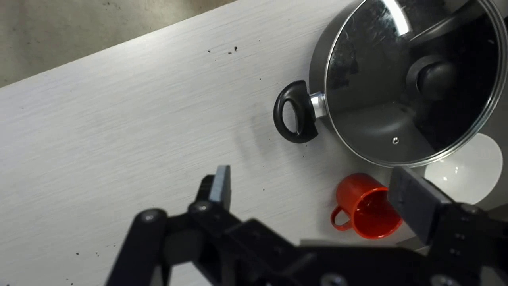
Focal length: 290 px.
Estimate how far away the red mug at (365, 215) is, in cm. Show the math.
Actual size: about 10.2 cm
Edge pixels: (360, 235), (376, 180)
Size in pixels = sqrt((376 - 360)^2 + (235 - 180)^2) = 57 px
Depth = focal length * actual size / size in pixels = 290 * 10.2 / 57 = 51.9 cm
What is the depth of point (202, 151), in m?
0.498
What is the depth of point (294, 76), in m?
0.477
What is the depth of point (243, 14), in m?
0.443
